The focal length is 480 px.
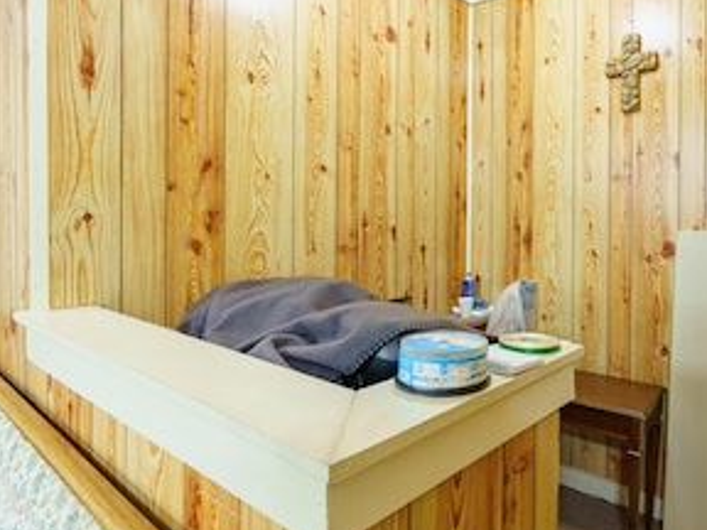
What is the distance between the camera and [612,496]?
186 centimetres

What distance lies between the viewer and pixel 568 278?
199cm

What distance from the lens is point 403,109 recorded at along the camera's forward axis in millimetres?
2132

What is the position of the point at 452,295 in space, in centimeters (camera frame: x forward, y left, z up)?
(242, -55, -15)

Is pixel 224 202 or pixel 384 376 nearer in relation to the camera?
pixel 384 376

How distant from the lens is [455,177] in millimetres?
2344

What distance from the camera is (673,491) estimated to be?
1.53 metres

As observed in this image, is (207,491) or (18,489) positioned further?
(18,489)

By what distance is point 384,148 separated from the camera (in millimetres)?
2082

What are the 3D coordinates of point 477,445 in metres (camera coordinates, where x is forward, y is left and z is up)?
(0.68, -0.19, -0.25)

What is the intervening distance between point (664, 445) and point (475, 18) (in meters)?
2.15

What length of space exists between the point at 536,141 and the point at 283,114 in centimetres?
107

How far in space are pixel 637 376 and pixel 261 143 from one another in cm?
166

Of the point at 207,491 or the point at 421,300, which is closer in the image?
the point at 207,491

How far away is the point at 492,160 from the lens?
2.26 m

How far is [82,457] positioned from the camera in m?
1.16

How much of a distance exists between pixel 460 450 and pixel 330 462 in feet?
0.72

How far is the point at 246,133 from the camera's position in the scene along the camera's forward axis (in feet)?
5.68

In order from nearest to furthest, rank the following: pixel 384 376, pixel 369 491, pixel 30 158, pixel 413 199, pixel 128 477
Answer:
pixel 369 491 < pixel 384 376 < pixel 128 477 < pixel 30 158 < pixel 413 199

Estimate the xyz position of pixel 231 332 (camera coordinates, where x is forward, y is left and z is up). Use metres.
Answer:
(1.23, 0.21, -0.14)

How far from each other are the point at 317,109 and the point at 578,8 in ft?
3.93

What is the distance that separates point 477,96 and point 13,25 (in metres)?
1.62

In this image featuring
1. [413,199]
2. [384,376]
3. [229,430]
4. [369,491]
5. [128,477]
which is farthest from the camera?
[413,199]
